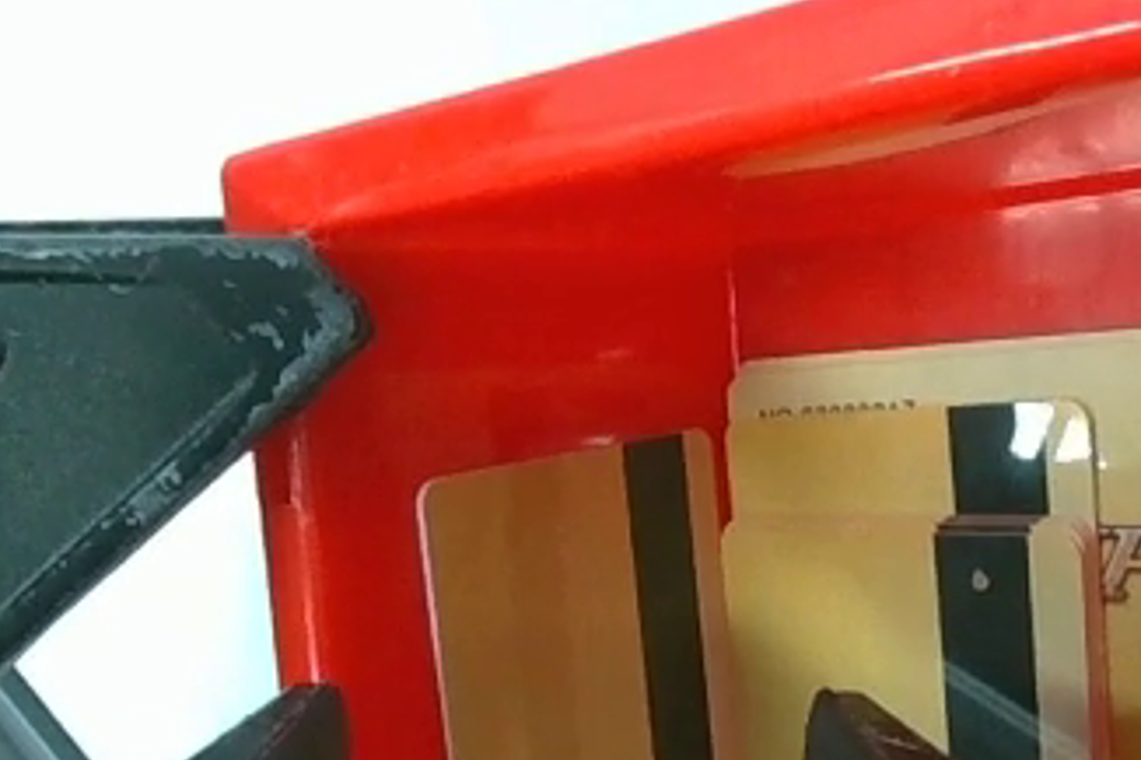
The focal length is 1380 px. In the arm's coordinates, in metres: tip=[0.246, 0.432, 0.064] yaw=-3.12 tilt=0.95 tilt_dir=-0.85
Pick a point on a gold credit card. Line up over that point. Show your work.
Gold credit card: at (575, 565)
Where the gripper would land: (850, 621)
Gap right in the image ≈ -0.021 m
Gap up in the image ≈ 0.009 m
Image right, in the arm's axes = (cos(yaw), sin(yaw)) = (cos(-3.12), sin(-3.12)) = (-1.000, -0.022)
Image up, in the arm's axes = (-sin(yaw), cos(yaw)) = (0.022, -1.000)
Move = gap right × image right + gap up × image up = -0.021 × (-1.000, -0.022) + 0.009 × (0.022, -1.000) = (0.021, -0.009) m
Goal = tip + move = (0.246, 0.432) + (0.021, -0.009) = (0.267, 0.423) m
Length of the move = √(0.021² + (-0.009)²) = 0.023 m
Lined up before the move (within 0.02 m)? 0.023 ≥ 0.02, so no
